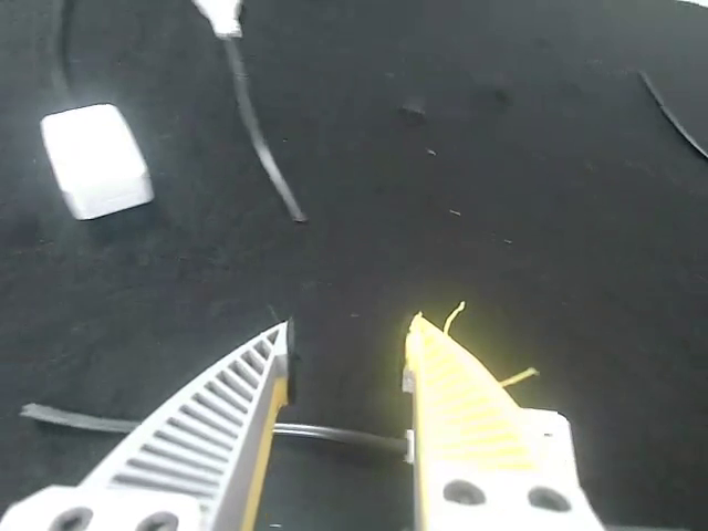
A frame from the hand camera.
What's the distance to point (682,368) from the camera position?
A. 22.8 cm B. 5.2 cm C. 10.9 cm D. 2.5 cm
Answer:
A
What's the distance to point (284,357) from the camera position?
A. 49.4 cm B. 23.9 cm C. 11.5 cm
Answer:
C
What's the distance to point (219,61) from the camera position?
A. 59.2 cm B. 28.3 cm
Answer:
B
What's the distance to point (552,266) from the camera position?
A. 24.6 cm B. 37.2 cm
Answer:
A
